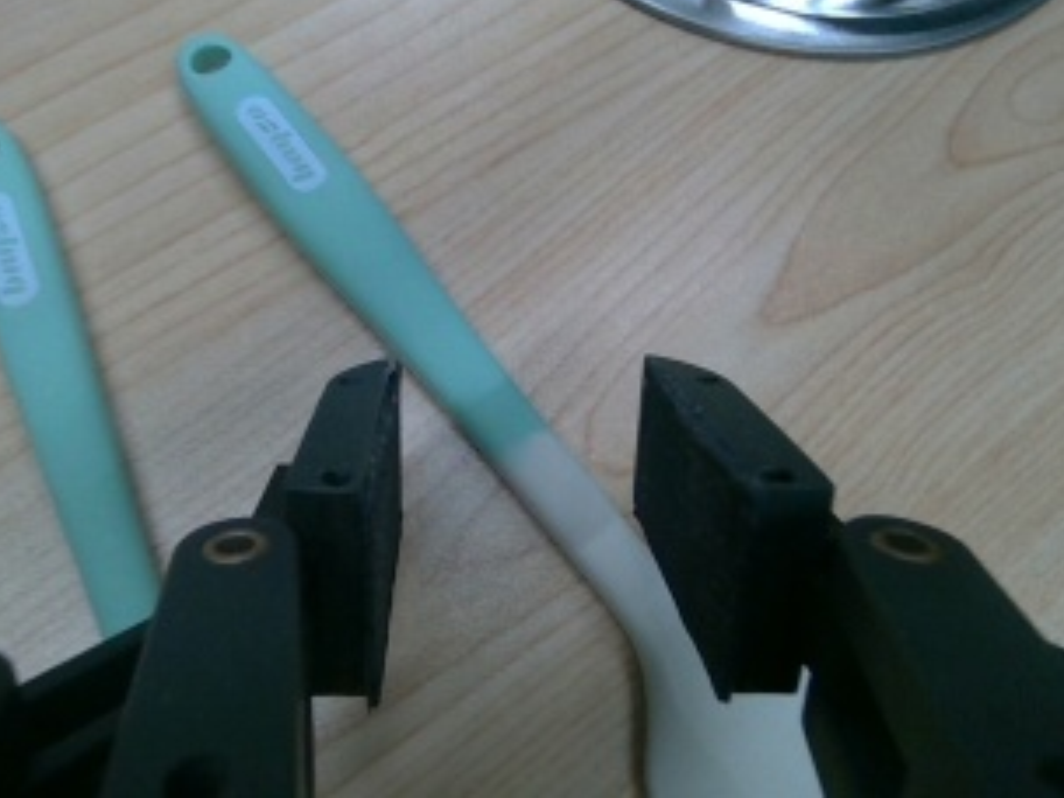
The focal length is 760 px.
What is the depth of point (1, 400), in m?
0.13
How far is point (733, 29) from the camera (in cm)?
15.9
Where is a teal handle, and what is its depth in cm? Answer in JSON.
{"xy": [5, 229], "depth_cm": 13.3}
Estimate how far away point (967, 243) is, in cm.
14.4
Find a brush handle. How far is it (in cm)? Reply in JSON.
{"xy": [712, 736], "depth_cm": 11.2}
